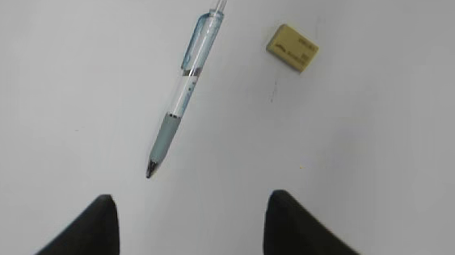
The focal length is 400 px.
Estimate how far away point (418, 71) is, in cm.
31.8
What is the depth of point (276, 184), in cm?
32.8
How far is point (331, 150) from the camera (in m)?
0.327
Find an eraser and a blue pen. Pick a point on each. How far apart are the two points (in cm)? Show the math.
Eraser: at (294, 48), depth ≈ 29.3 cm
Blue pen: at (209, 22), depth ≈ 28.5 cm
Gap across the image ≈ 6.5 cm
Depth gap = 29.3 - 28.5 = 0.8 cm
Straight-line distance = sqrt(gap across the image^2 + depth gap^2) = sqrt(6.5^2 + 0.8^2) = 6.5 cm
